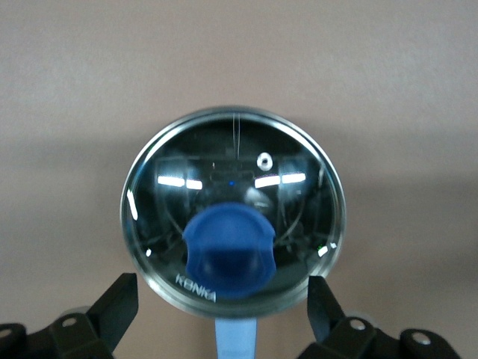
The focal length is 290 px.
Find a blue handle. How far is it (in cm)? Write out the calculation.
Position in the image: (236, 338)
Edges: (216, 338), (256, 338)
Span in pixels = 256 - 216 = 40 px
Actual span ≈ 3.6 cm
Distance from the camera = focal length × actual span / span in pixels = 290 × 3.6 / 40 = 26.1 cm
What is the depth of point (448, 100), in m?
0.28
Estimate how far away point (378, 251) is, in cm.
31.9
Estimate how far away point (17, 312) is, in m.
0.34
